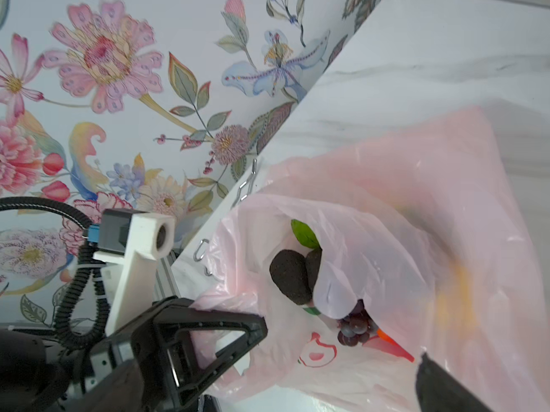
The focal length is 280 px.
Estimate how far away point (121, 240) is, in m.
0.212
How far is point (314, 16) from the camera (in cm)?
53.0
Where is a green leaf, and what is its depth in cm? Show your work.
Location: (33, 311)
Opposite edges: (19, 302), (44, 321)
Size in pixels = sqrt((44 - 19)**2 + (321 - 302)**2) = 31 px
Actual size ~ 6.7 cm
Distance from the camera = focal length * actual size / size in pixels = 280 * 6.7 / 31 = 60.5 cm
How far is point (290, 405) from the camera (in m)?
0.393
